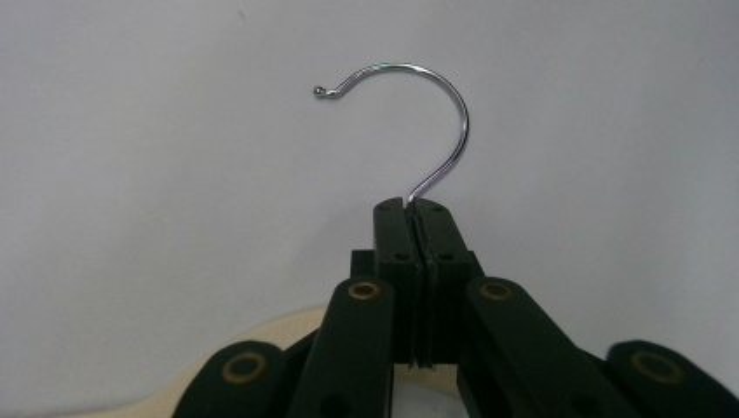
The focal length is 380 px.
- Give the depth of the spot at (x=478, y=248) relative to the camera. (Unit: metres) Tell me briefly.
- It's about 0.110 metres away.
- Camera distance of the spot at (x=325, y=211) (metres)? Tell me briefly.
- It's about 0.117 metres away.
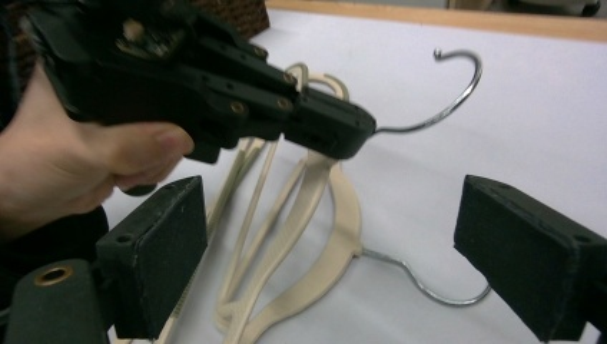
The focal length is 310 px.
- Give the depth of the spot at (x=222, y=132) relative to the camera. (Unit: metres) Tell me briefly.
- It's about 0.130 metres away.
- Camera distance of the spot at (x=345, y=103) (metres)? Tell me briefly.
- It's about 0.152 metres away.
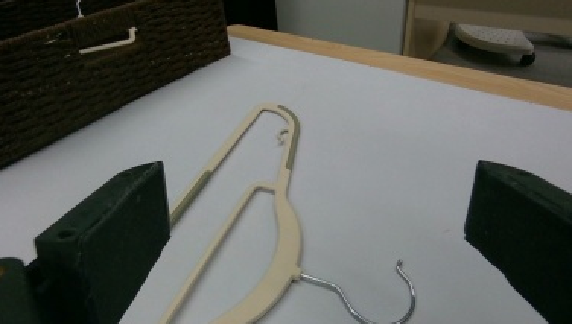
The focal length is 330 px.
- Give the depth of the spot at (x=498, y=288) relative to the camera. (Unit: metres) Tell me briefly.
- It's about 0.217 metres away.
- Camera distance of the spot at (x=349, y=15) (metres)? Tell me briefly.
- It's about 1.536 metres away.
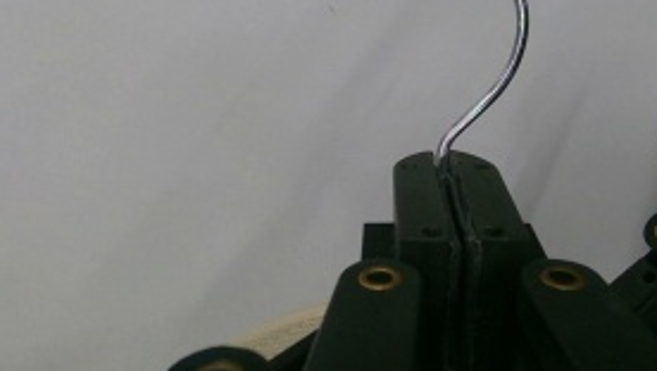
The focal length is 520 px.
- Give the depth of the spot at (x=393, y=336) relative to the camera. (Unit: metres) Tell me briefly.
- It's about 0.053 metres away.
- Camera distance of the spot at (x=213, y=262) (metres)? Tell me briefly.
- It's about 0.178 metres away.
